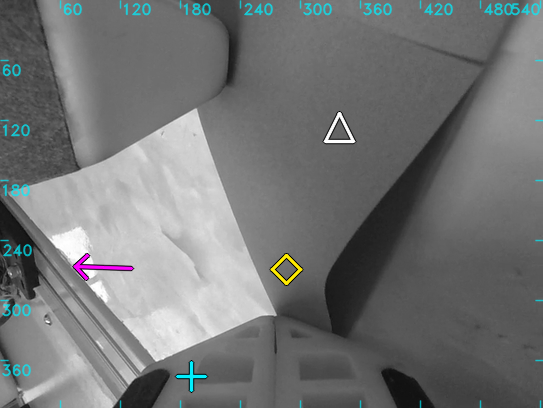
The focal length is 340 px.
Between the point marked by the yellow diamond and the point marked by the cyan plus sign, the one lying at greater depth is the point marked by the yellow diamond.
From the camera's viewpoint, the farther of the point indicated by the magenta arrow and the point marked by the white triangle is the point indicated by the magenta arrow.
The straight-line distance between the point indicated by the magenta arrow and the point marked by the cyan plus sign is 0.183 m.
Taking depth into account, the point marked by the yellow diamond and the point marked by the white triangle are 0.041 m apart.
